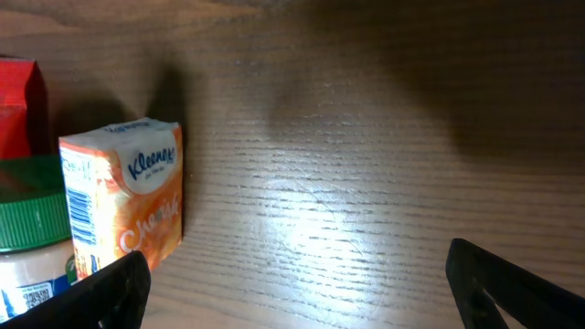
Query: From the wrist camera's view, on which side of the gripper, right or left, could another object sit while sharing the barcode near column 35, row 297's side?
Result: left
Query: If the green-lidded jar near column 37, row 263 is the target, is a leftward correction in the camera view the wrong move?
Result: no
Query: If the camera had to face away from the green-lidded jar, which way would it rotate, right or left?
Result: right
